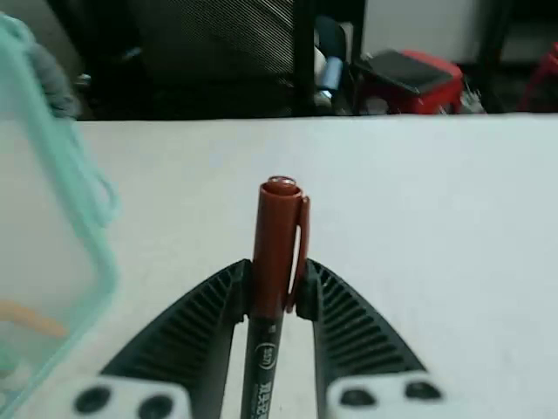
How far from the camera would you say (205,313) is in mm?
103

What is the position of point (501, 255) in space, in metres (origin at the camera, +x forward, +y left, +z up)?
(0.376, -0.204, -0.043)

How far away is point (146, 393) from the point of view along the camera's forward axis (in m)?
0.074

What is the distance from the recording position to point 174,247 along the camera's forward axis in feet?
1.191

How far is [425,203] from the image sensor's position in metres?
0.441

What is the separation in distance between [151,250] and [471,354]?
0.918 ft

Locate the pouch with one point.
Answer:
(44, 253)

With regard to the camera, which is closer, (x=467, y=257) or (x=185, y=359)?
(x=185, y=359)

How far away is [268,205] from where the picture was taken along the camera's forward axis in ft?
0.396

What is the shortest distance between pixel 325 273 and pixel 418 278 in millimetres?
262

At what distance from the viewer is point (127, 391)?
2.93 inches

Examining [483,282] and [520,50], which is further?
[520,50]

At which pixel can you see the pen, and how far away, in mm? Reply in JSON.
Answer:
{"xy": [276, 240], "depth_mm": 124}

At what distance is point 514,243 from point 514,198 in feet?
0.229

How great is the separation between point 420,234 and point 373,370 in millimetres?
340

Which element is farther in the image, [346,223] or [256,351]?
[346,223]

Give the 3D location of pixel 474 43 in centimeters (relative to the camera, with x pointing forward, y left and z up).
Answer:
(189.5, -89.8, 79.9)

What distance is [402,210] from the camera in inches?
17.00

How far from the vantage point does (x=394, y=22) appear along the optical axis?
6.141ft
